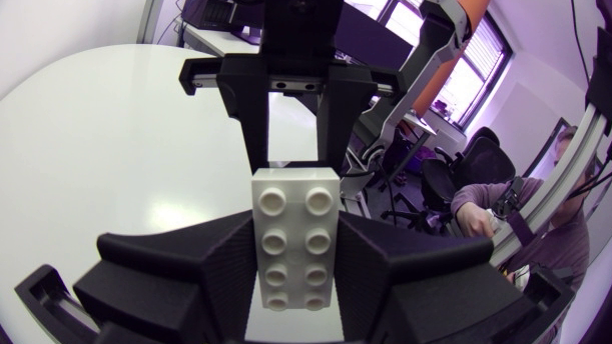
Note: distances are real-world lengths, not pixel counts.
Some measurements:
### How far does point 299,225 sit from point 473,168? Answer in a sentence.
The real-world distance between point 473,168 and point 299,225 is approximately 203.6 centimetres.

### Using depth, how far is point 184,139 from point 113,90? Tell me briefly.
Straight-line distance, point 184,139 to point 113,90: 25.4 centimetres.

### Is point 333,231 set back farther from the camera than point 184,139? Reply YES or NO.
NO.

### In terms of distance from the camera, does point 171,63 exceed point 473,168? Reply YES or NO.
NO.

